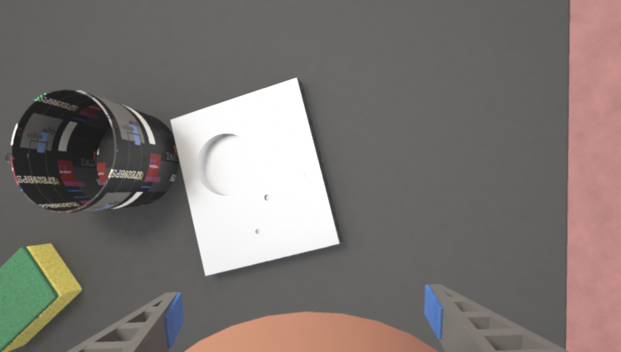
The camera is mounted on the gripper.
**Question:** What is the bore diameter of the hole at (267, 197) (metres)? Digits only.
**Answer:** 0.006

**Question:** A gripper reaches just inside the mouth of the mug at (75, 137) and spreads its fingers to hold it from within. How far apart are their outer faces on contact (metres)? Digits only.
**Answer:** 0.092

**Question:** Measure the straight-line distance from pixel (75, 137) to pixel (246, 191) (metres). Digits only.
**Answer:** 0.168

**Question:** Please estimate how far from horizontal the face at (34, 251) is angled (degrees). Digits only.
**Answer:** 87

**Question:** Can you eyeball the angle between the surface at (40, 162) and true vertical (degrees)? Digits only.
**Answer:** 1

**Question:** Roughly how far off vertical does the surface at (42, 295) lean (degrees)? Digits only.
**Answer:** 90

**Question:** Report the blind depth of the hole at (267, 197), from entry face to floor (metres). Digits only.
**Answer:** 0.006

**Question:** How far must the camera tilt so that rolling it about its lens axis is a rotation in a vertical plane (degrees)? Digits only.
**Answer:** 76

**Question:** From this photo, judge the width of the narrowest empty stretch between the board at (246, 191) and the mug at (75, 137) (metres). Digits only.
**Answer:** 0.007

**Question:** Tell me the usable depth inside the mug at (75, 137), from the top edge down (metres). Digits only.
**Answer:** 0.092

